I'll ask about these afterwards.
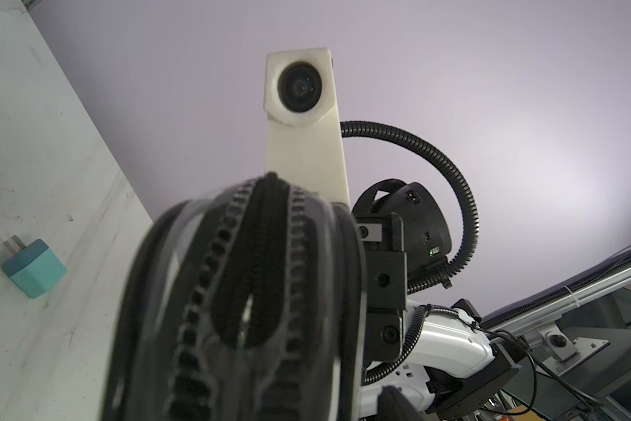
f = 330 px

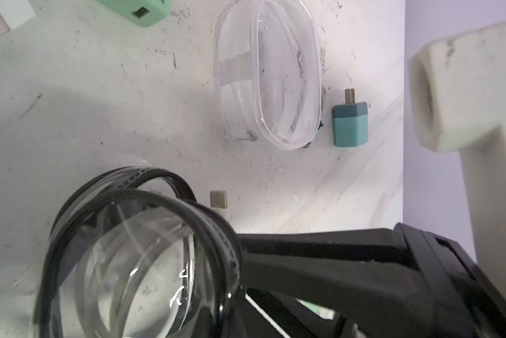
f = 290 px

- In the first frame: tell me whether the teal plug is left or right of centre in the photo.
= left
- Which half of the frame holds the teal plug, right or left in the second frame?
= right
